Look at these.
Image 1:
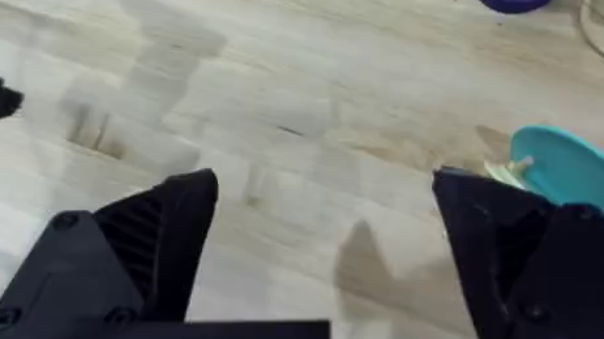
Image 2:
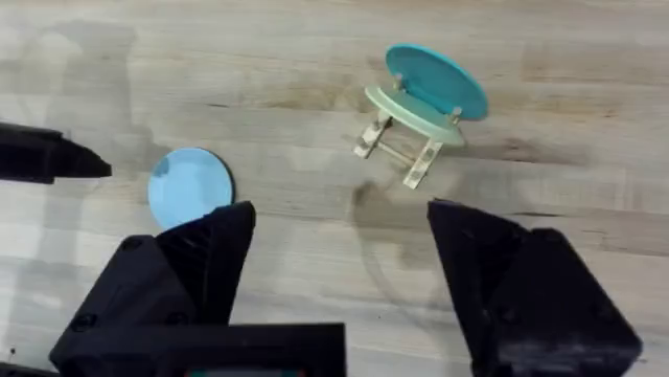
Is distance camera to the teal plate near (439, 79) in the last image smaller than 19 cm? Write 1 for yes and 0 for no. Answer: 0
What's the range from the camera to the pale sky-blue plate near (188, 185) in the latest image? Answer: Looks like 49.3 cm.
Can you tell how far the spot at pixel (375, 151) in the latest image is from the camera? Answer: About 45.9 cm from the camera.
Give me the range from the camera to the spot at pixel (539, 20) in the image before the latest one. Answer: It's about 48.0 cm away.
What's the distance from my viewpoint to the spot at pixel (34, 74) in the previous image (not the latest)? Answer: Roughly 59.3 cm.
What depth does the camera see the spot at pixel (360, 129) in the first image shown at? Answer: 49.7 cm.
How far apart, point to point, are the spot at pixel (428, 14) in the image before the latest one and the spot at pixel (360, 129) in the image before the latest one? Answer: Close to 14.8 cm.
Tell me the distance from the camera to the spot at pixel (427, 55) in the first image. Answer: I'd estimate 49.7 cm.
